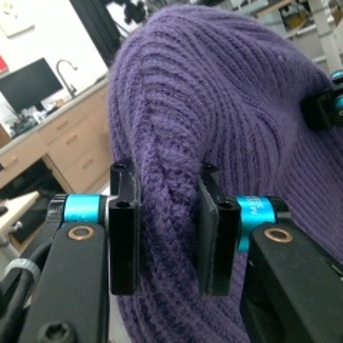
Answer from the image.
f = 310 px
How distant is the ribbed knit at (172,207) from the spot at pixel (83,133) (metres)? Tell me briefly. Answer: Around 2.97 m.
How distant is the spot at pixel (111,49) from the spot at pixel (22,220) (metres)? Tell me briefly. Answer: Around 1.79 m.
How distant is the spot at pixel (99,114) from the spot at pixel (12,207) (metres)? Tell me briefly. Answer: Around 1.82 m.
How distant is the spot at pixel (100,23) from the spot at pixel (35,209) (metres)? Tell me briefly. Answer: Around 1.84 m.
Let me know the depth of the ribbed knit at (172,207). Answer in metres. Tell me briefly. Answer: Maybe 0.09 m.
